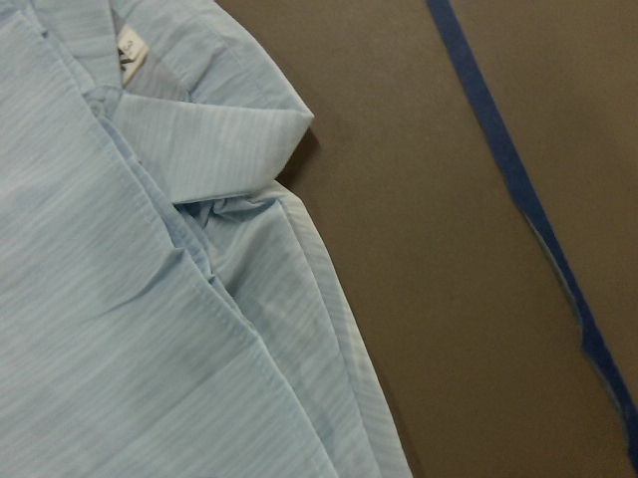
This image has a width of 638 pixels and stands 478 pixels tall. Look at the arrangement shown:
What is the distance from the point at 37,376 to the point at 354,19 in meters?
0.235

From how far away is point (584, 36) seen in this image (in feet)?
0.658

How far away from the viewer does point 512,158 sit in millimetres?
198

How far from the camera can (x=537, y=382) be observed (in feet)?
0.594

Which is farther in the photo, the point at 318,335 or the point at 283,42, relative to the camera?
the point at 283,42

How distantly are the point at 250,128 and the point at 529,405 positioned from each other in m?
0.166

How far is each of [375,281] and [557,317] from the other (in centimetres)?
7.4

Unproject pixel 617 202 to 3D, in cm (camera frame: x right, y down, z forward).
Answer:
(12.0, -1.4, 18.6)

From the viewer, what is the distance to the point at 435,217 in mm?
201

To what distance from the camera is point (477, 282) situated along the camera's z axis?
19.2 centimetres

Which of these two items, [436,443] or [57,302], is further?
[57,302]

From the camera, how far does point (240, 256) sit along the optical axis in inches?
8.39

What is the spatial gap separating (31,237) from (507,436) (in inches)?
9.68

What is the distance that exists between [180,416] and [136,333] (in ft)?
0.147

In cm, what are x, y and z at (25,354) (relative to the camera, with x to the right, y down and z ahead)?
(-14.8, 5.8, 23.0)

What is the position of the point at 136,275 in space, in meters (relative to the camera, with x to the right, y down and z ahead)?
(-0.090, 0.018, 0.224)

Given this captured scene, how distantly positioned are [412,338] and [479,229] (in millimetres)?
54

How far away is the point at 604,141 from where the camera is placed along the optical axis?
0.191m

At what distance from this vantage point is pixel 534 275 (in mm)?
188

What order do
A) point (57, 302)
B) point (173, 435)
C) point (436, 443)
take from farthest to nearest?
point (57, 302), point (173, 435), point (436, 443)

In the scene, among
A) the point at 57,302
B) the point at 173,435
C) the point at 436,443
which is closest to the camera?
the point at 436,443

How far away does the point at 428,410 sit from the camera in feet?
0.617

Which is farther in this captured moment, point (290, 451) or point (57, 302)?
point (57, 302)
